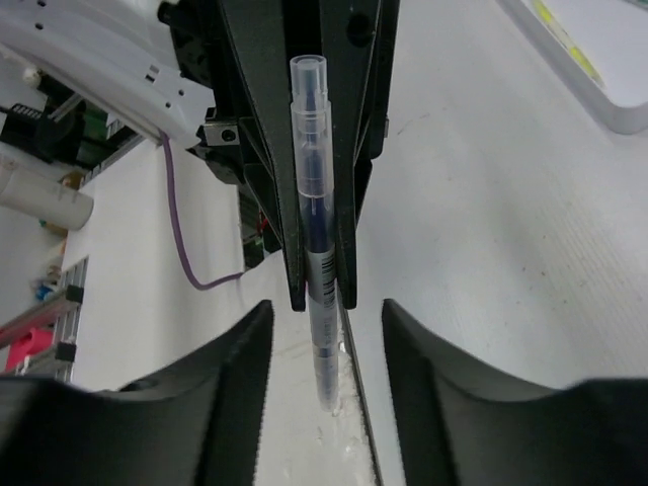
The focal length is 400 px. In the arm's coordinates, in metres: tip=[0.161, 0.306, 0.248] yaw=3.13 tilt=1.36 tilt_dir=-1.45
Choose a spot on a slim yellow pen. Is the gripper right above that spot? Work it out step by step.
Slim yellow pen: at (557, 27)
Going straight down, the gripper lands at: (328, 297)
Offset right in the image: about 0.129 m
Offset up in the image: about 0.331 m
Image right, in the arm's axes = (cos(yaw), sin(yaw)) = (cos(3.13), sin(3.13)) = (-1.000, 0.012)
Image up, in the arm's axes = (-sin(yaw), cos(yaw)) = (-0.012, -1.000)
Move = offset right * image right + offset up * image up = 0.129 * (-1.000, 0.012) + 0.331 * (-0.012, -1.000) = (-0.133, -0.329) m
New position = tip + move = (0.161, 0.306) + (-0.133, -0.329) = (0.028, -0.023) m
Distance to move = sqrt((-0.133)^2 + (-0.329)^2) = 0.355 m
Lined up (within 0.02 m)? 0.355 >= 0.02, so no
